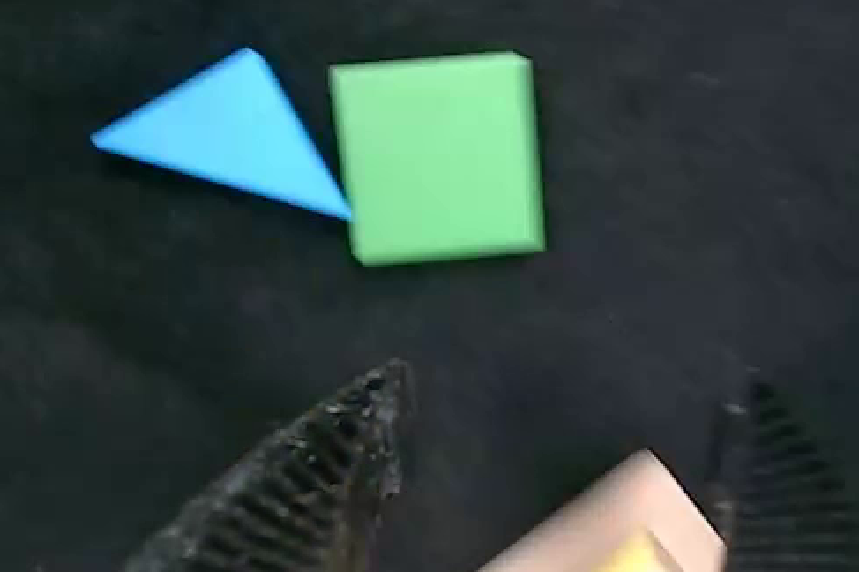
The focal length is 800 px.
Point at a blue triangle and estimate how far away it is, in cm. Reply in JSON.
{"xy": [223, 133], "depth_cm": 15.2}
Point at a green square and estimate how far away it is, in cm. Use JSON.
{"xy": [438, 154], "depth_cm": 15.6}
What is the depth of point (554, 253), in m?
0.16
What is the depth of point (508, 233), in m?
0.16
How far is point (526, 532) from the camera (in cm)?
17.4
